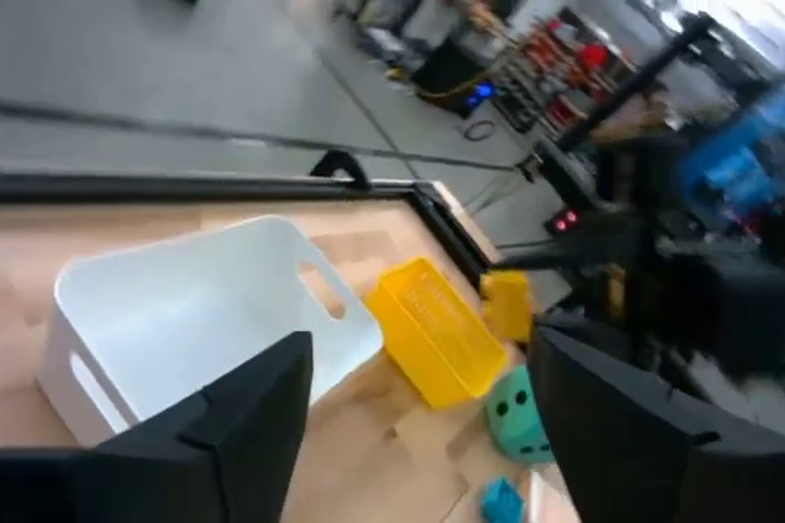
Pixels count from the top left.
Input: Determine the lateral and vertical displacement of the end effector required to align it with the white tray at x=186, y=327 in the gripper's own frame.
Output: 15.7 cm to the left, 11.0 cm down.
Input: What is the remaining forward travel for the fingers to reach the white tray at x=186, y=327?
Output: Roughly 22.2 cm.
